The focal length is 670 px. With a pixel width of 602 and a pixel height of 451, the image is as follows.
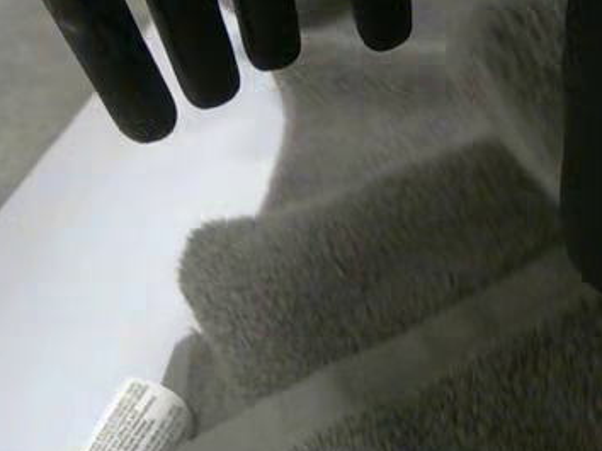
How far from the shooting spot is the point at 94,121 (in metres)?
0.613

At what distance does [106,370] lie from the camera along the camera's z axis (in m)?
0.381

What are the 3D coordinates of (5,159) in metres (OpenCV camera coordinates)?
(-0.263, -0.060, 0.623)

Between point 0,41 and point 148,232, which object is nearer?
point 148,232

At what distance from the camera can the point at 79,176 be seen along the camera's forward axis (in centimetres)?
56.4

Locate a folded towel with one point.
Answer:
[500, 439]

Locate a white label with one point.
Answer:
[128,433]

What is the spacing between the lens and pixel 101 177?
0.534m

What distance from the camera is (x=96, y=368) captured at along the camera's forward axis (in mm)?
388

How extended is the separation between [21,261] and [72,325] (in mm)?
133

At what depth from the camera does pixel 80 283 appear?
45.7 cm

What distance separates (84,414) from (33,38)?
38.6 cm

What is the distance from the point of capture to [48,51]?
0.625 metres

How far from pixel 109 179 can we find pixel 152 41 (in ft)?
0.598

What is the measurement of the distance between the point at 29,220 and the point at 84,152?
7.1 centimetres

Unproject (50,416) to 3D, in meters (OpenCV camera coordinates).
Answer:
(-0.138, 0.105, 0.386)

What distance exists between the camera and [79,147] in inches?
23.64
